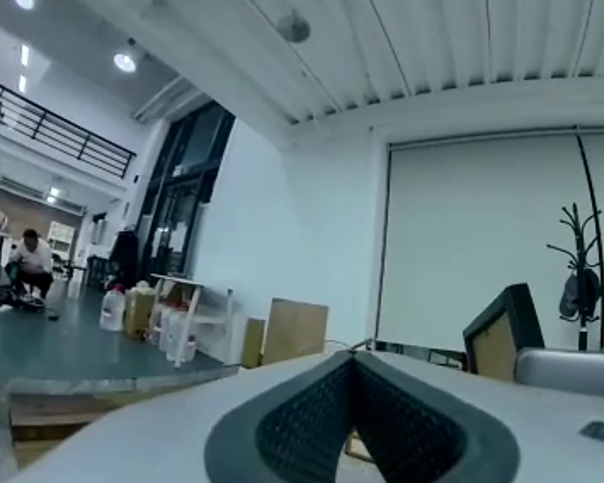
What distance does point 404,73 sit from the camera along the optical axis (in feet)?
6.13

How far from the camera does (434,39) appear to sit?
1.45 m

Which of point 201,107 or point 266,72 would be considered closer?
point 266,72

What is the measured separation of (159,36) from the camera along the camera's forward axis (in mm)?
1580

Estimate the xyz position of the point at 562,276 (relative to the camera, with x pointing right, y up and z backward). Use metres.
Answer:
(1.889, -0.295, -1.313)

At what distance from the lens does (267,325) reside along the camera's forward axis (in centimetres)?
249.9

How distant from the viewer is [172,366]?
216.1 cm

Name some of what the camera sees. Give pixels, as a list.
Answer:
- coat stand (569, 250)

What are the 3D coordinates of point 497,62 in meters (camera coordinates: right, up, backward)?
(1.525, 1.471, -1.425)

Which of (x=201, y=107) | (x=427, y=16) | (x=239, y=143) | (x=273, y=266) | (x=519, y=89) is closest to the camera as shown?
(x=427, y=16)

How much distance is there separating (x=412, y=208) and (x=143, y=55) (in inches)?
243.04

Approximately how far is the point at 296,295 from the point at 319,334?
43.4 centimetres

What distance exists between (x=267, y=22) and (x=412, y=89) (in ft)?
4.58

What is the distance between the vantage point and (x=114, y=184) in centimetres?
602.6

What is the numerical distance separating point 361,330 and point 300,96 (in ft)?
7.70

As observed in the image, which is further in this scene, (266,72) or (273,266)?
(273,266)

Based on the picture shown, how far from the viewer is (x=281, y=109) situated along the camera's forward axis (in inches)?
108.05

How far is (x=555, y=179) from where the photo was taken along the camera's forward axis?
145.2 centimetres
